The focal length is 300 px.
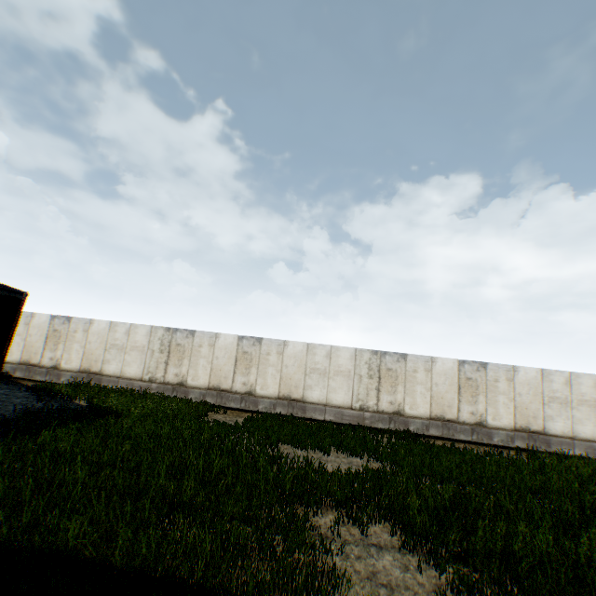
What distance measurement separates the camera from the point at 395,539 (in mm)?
5785

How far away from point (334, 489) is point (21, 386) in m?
15.8

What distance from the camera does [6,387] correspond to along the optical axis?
14.5 meters

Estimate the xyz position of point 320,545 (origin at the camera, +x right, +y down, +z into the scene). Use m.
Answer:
(0.41, 4.45, 5.37)

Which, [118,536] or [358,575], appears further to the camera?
[358,575]

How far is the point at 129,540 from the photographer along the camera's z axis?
4.38 meters

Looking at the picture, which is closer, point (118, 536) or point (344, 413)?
point (118, 536)

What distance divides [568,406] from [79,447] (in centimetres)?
1877

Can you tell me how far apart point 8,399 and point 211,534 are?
13.4 meters

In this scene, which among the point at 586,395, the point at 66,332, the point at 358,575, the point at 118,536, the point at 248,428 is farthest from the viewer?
the point at 66,332

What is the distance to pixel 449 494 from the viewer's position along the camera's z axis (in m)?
7.32

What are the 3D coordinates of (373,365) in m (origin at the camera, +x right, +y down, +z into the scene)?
(3.76, 3.34, 14.76)

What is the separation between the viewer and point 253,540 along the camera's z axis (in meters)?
5.04

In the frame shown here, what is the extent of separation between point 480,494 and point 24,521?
30.0ft

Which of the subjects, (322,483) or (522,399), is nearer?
(322,483)

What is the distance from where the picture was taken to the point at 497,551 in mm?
5121

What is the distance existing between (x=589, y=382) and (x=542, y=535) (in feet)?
38.9

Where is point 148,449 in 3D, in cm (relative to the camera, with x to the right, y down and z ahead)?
(-405, 410, 807)

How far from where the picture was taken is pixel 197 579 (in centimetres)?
378

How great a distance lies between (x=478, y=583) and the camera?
467cm

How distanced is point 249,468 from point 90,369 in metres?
13.3

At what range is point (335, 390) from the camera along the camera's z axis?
14727 millimetres

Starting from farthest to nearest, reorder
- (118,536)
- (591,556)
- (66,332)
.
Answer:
(66,332) > (591,556) > (118,536)
